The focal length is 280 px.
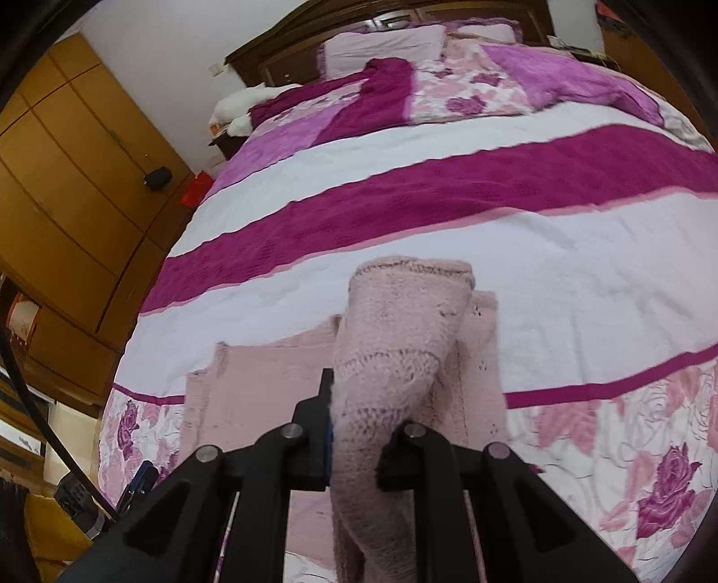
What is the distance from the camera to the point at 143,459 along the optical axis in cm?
31.1

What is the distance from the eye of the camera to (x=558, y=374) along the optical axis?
0.168 m

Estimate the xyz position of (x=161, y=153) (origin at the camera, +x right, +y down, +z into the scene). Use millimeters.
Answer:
(-1507, -1251, 1609)

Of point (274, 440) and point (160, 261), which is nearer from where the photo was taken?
point (274, 440)

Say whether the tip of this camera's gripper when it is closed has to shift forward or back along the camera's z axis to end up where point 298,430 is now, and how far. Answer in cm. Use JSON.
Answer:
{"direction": "back", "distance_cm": 5.1}

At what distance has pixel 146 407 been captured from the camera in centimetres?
37.5

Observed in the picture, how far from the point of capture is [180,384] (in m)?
0.360

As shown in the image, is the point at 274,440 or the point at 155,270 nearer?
the point at 274,440

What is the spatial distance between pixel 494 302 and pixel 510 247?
0.233 ft

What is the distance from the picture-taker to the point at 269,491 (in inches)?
2.09

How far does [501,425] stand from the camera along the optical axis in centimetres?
16.7

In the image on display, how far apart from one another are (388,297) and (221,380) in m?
0.283

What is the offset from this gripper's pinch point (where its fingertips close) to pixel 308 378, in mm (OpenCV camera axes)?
(-38, 35, 140)

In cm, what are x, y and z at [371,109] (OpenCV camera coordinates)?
(6.3, -49.4, 55.9)

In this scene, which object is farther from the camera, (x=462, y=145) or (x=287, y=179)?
(x=287, y=179)

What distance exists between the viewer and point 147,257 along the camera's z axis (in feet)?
5.152

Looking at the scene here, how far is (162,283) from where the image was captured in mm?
607

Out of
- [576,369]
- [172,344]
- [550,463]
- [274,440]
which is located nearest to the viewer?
[274,440]

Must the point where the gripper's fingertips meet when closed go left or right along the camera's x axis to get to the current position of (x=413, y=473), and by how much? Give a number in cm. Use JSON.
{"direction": "right", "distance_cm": 1.8}

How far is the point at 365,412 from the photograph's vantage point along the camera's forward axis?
8.0 cm

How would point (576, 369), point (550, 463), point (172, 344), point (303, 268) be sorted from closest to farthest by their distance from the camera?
point (550, 463)
point (576, 369)
point (303, 268)
point (172, 344)

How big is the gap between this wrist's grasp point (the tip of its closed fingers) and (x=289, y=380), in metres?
0.163

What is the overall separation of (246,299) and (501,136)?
0.503m

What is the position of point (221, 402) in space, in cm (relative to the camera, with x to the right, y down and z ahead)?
(-14.8, 11.4, 29.1)

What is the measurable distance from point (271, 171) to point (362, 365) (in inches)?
28.25

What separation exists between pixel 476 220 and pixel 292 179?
0.425m

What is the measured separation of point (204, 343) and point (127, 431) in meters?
0.283
